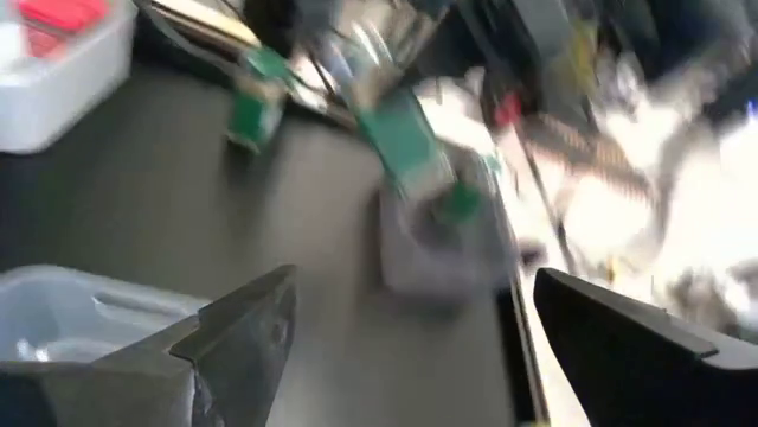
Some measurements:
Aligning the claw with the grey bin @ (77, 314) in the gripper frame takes 0.205 meters to the left and 0.087 meters down.
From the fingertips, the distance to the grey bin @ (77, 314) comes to 0.247 meters.
